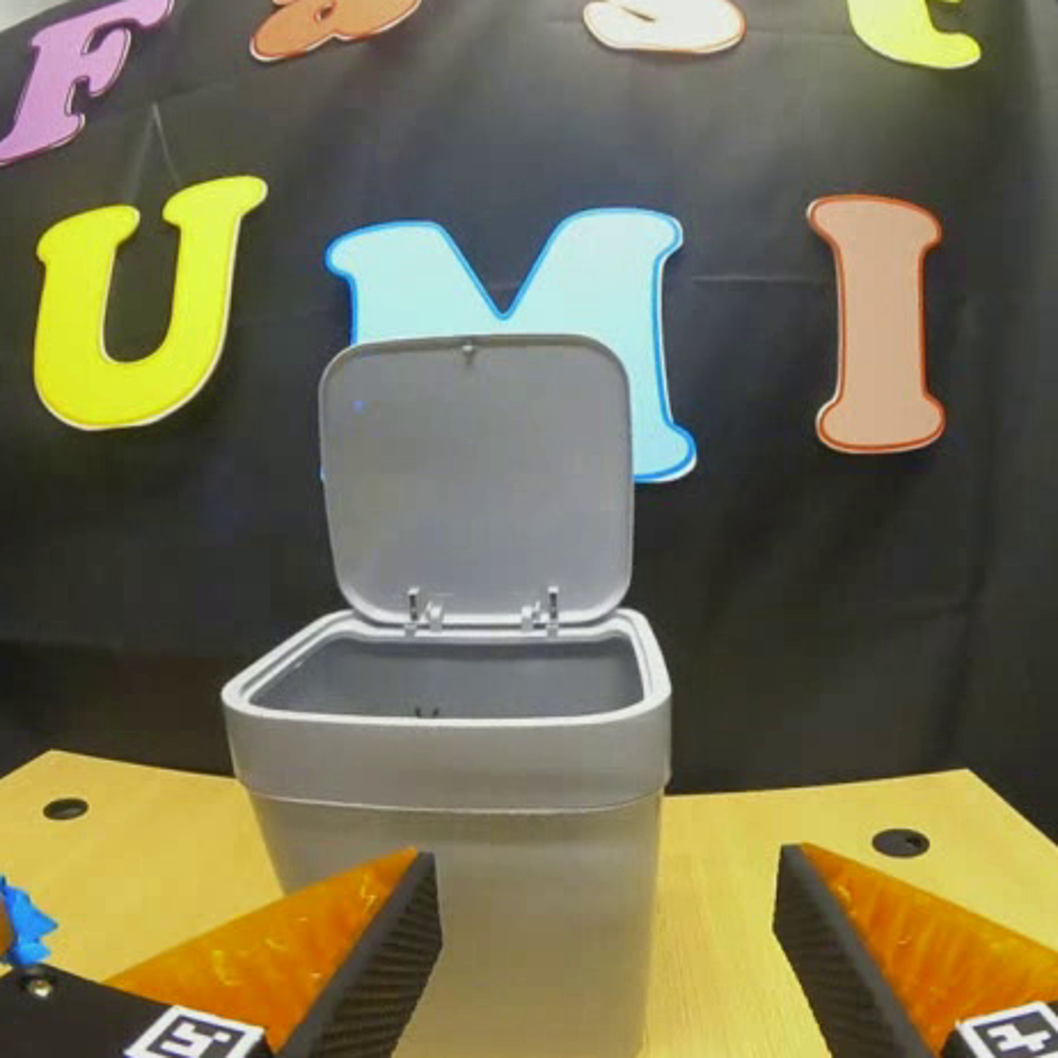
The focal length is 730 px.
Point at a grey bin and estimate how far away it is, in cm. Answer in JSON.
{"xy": [431, 674], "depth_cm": 46.6}
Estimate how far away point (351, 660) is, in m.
0.444
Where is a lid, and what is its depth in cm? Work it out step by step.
Location: (472, 422)
Edge pixels: (326, 485), (631, 475)
Span in pixels = √((631 - 326)² + (485 - 475)²) = 305 px
True span ≈ 19.0 cm
Distance from the camera = focal length × true span / span in pixels = 730 × 19.0 / 305 = 45.5 cm
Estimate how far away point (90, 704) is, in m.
0.686
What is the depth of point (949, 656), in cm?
73.6
